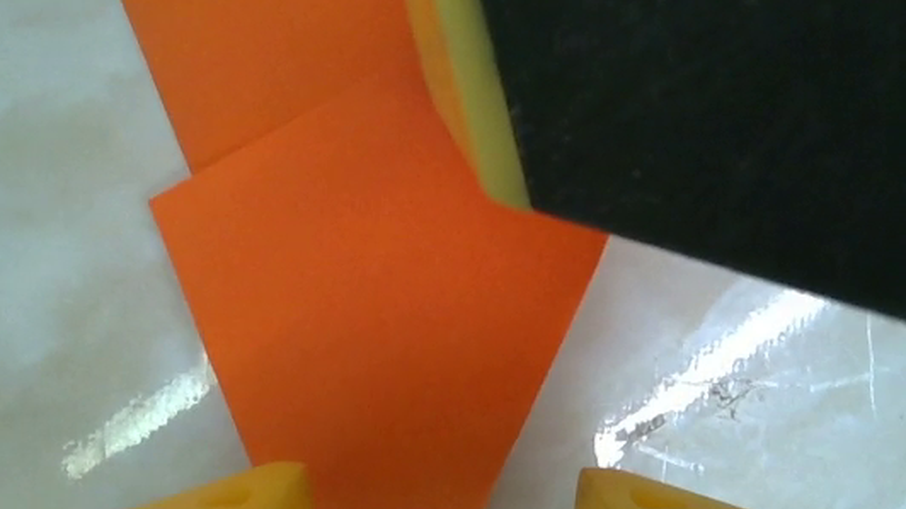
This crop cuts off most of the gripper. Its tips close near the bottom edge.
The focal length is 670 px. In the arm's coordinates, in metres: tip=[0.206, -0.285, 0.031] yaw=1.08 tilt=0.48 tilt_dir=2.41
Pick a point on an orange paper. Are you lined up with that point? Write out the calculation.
Orange paper: pixel (384, 312)
Where the gripper would land: (431, 461)
Offset right in the picture ≈ -0.008 m
Offset up in the picture ≈ 0.025 m
Picture right, in the arm's axes = (cos(yaw), sin(yaw)) = (cos(1.08), sin(1.08)) = (0.471, 0.882)
Picture up, in the arm's axes = (-sin(yaw), cos(yaw)) = (-0.882, 0.471)
Move = offset right * picture right + offset up * picture up = -0.008 * (0.471, 0.882) + 0.025 * (-0.882, 0.471) = (-0.026, 0.005) m
New position = tip + move = (0.206, -0.285) + (-0.026, 0.005) = (0.180, -0.280) m
Length of the move = sqrt((-0.026)^2 + 0.005^2) = 0.026 m
Lined up (within 0.02 m)? 0.026 >= 0.02, so no
